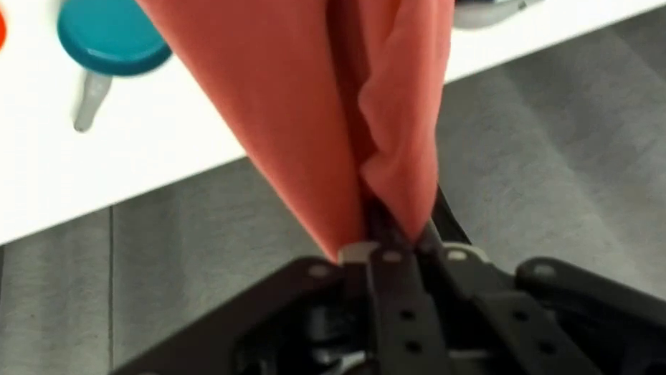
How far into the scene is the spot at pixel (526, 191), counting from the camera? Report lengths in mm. 924 mm.
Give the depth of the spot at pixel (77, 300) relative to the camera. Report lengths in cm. 98.0 cm.
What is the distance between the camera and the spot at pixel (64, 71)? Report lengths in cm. 53.8 cm.
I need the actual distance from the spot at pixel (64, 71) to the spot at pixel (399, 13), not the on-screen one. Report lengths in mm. 507 mm.
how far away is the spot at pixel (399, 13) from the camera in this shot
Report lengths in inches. 5.5 in.
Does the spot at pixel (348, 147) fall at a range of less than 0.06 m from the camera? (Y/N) N.
